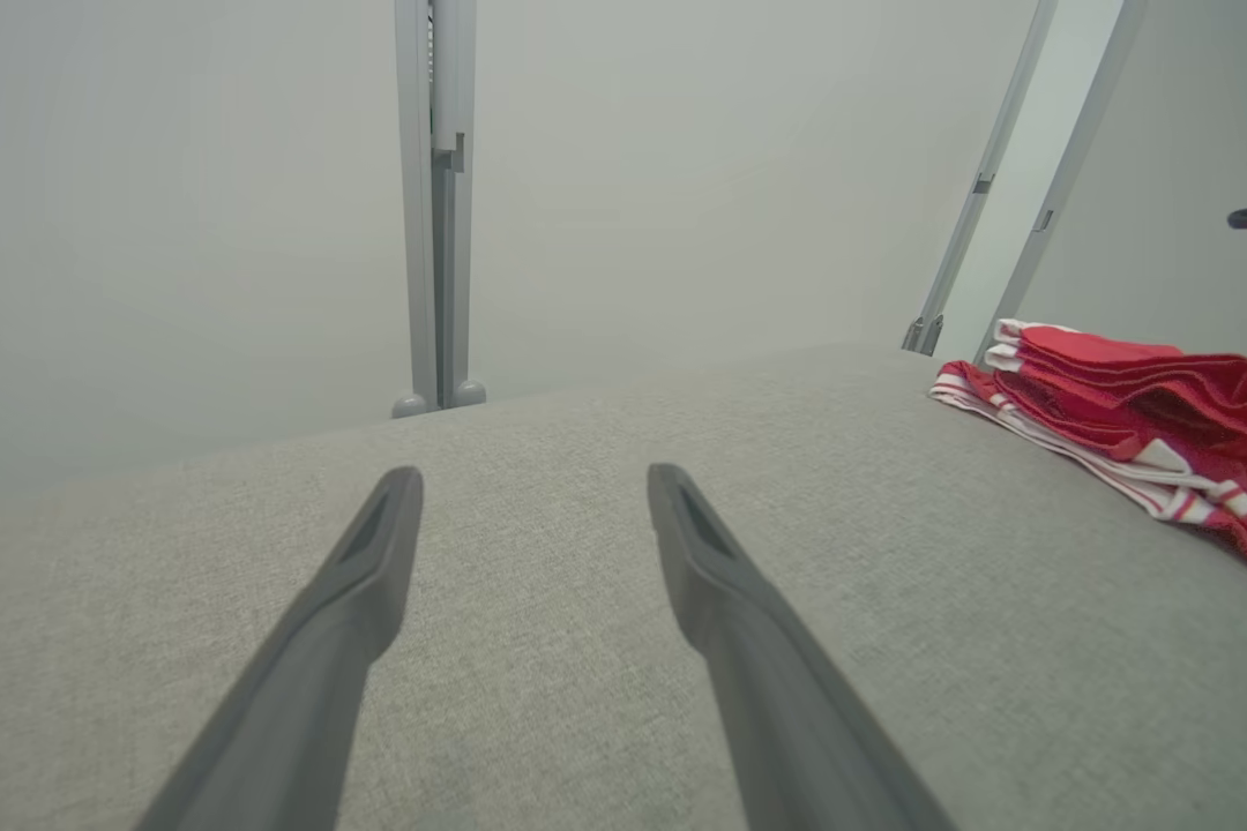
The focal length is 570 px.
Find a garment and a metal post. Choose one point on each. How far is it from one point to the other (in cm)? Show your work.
Garment: pixel (1135, 417), depth ≈ 30.3 cm
Metal post: pixel (445, 232), depth ≈ 57.5 cm
Difference across the image ≈ 47.4 cm
Depth difference = 57.5 - 30.3 = 27.2 cm
Straight-line distance = √(difference across the image² + depth difference²) = √(47.4² + 27.2²) = 54.6 cm
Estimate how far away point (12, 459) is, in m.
0.444
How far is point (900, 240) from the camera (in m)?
0.929
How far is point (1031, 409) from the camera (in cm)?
34.3
